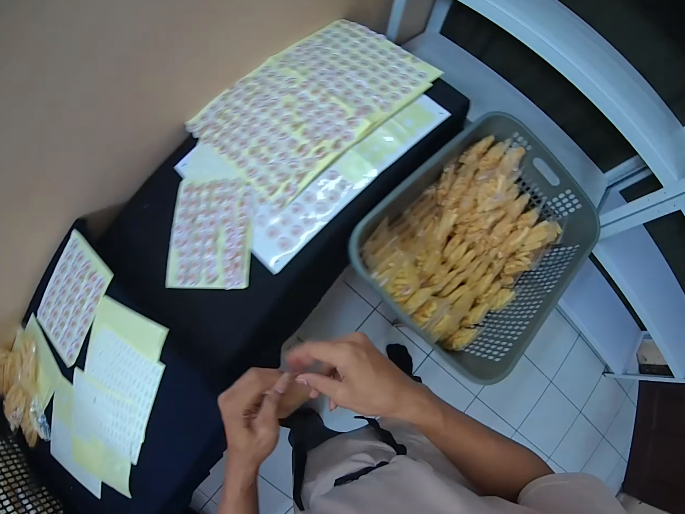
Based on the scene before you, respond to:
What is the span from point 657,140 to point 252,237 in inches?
36.13

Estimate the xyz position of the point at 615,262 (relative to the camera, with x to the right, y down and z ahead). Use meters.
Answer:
(0.968, -0.008, 0.888)

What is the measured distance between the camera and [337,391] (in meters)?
0.31

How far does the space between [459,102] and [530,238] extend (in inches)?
15.66

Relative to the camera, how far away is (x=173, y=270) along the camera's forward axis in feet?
1.84

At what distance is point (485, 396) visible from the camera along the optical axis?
4.274 feet

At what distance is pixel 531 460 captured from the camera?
288mm

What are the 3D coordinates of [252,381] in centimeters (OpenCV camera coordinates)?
(-9.7, 12.6, 32.1)

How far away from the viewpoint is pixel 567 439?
1.24m

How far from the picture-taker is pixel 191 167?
60.8cm

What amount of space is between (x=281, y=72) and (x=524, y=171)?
675mm

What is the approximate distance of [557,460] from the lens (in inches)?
47.81

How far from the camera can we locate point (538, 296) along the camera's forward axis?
2.326 ft

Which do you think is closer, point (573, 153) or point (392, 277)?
point (392, 277)

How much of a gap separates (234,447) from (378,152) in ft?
1.79

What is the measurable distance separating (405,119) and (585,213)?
0.53m

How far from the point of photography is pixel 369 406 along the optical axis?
0.960 ft

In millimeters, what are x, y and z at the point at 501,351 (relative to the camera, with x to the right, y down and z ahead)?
(354, 208, 656)

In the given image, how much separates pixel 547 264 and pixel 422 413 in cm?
69.4
